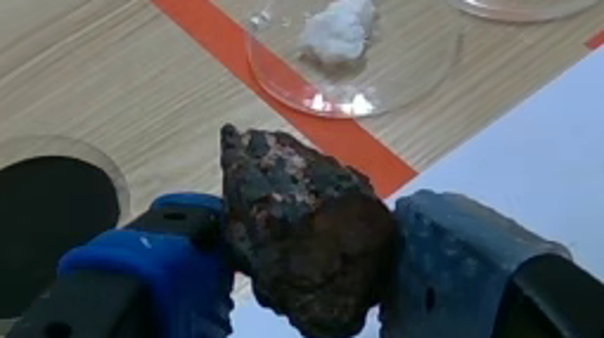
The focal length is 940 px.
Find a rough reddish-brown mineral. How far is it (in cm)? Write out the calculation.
Location: (311, 232)
Edges: (226, 197), (385, 283)
Apparent span = √((385 - 226)² + (283 - 197)²) = 181 px
Physical span ≈ 2.8 cm
Distance = focal length · physical span / apparent span = 940 · 2.8 / 181 = 14.5 cm
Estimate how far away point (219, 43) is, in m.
0.415
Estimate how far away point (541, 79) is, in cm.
37.5
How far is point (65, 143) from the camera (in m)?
0.394
